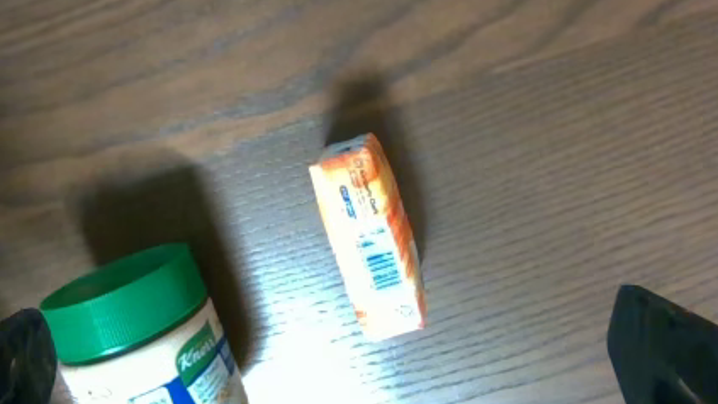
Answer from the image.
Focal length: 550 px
The gripper's remaining advance to be level with the orange box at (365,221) is 0.105 m.
The forward offset of the jar from the gripper's fingertips along the tool axis is 0.082 m.
The side of the gripper that the orange box is on is the right.
In image space, the end effector points at the jar after moving down.
The left-right offset of the jar with respect to the end effector is 0.064 m left.
